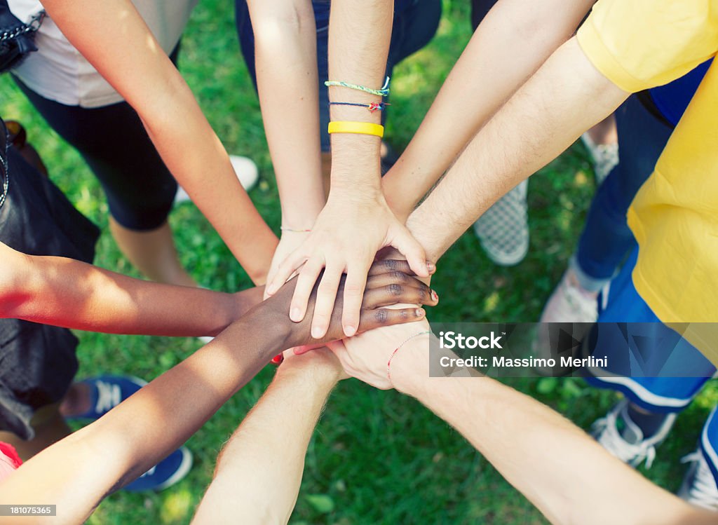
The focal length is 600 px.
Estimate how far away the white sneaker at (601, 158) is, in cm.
276.4
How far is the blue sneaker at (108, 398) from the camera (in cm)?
228.7
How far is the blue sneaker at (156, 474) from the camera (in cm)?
222.3
